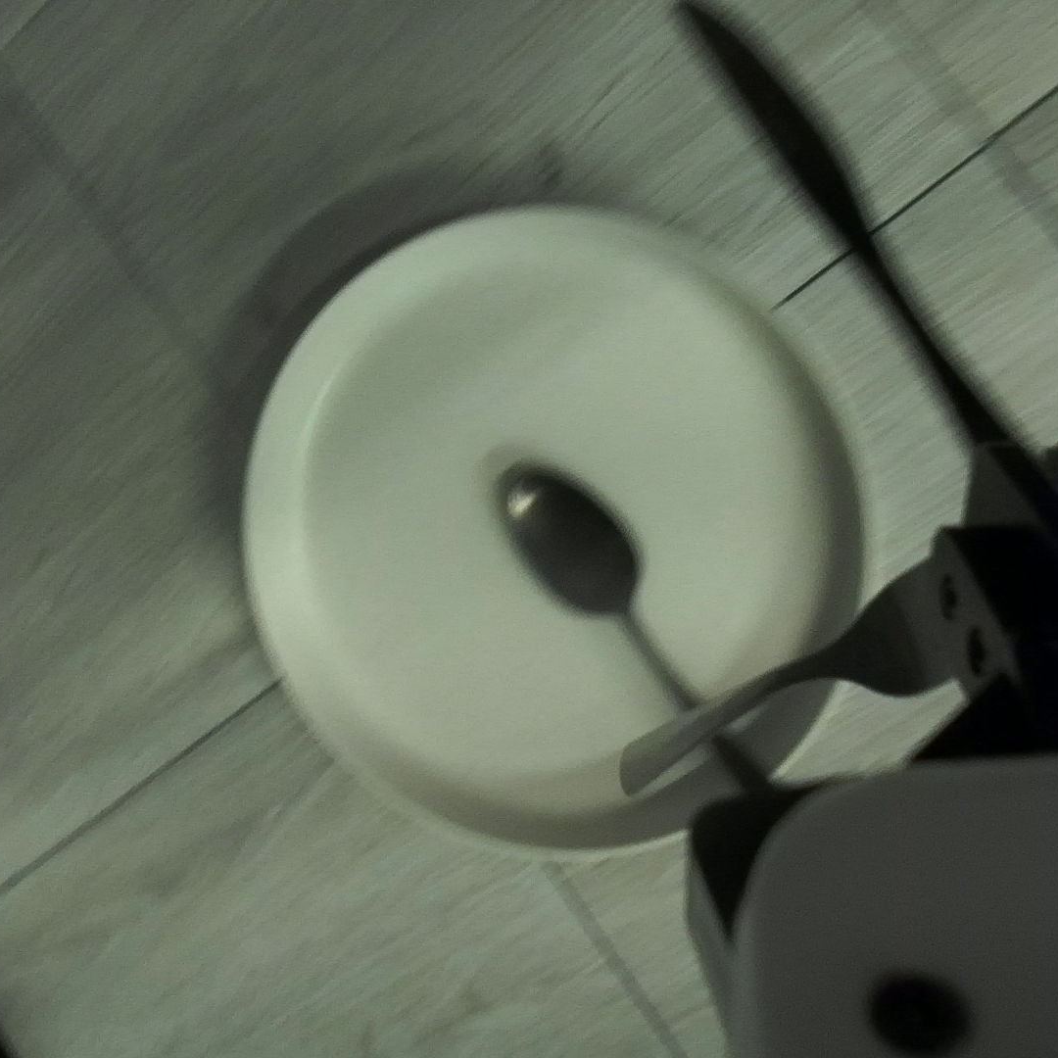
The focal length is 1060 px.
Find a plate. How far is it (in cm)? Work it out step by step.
Location: (549, 339)
Edges: (365, 780), (719, 267)
Apparent size = sqrt((719 - 365)^2 + (780 - 267)^2) = 623 px
True size ≈ 24.8 cm
Depth = focal length * true size / apparent size = 1060 * 24.8 / 623 = 42.2 cm
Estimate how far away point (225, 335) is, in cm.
45.9
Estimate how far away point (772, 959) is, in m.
0.074
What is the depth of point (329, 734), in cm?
43.4
